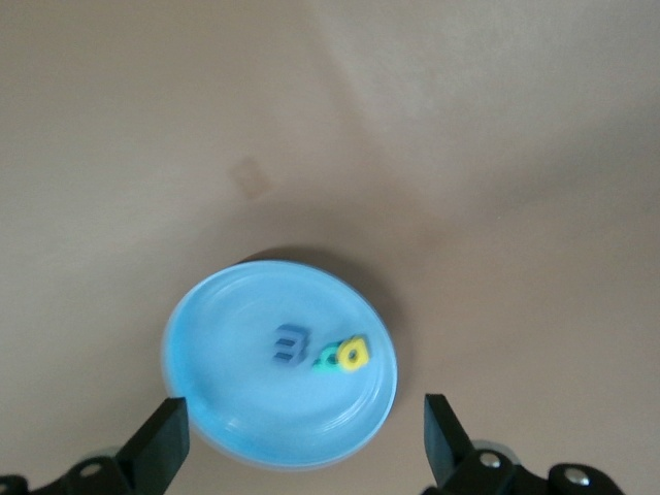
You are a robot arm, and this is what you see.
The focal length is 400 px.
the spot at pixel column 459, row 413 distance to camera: 356 millimetres
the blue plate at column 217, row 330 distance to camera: 348 millimetres
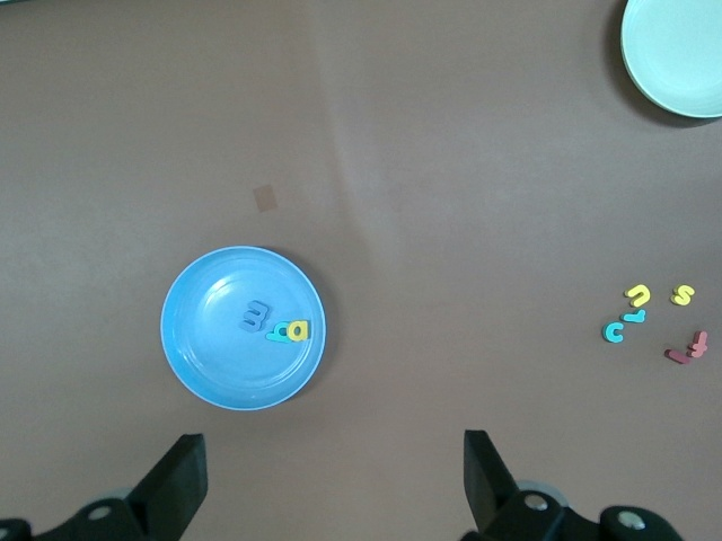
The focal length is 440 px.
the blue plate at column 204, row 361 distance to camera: 541 millimetres
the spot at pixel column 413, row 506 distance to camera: 555 millimetres
